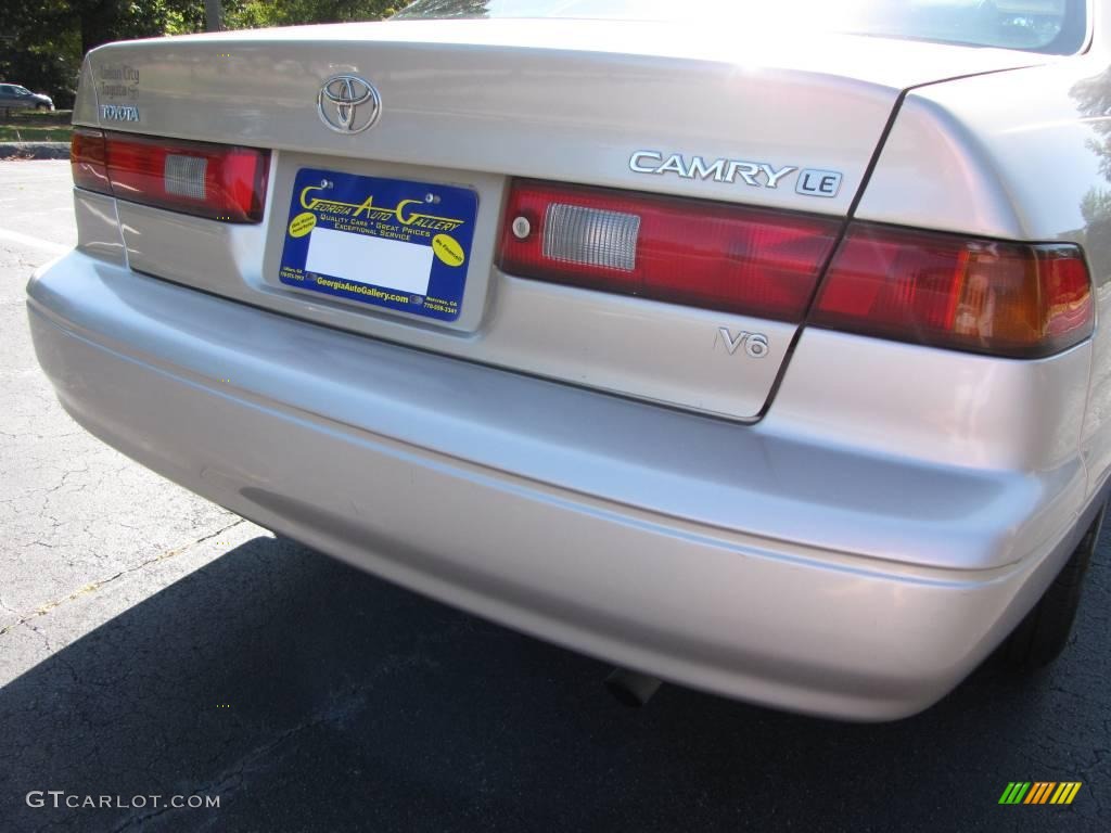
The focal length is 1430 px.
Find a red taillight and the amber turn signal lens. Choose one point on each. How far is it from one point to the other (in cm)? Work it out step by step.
Red taillight: pixel (665, 246), depth ≈ 183.0 cm
Amber turn signal lens: pixel (958, 292), depth ≈ 171.0 cm
Difference in the image plane ≈ 34.6 cm
Depth difference = 183.0 - 171.0 = 12.0 cm
Total distance = sqrt(difference in the image plane^2 + depth difference^2) = sqrt(34.6^2 + 12.0^2) = 36.6 cm
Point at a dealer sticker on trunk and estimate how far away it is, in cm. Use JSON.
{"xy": [380, 241], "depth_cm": 207.5}
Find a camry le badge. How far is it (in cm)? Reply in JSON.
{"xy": [733, 172], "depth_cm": 176.4}
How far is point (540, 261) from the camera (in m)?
1.926
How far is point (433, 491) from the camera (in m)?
1.902
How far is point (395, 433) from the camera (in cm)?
192.8
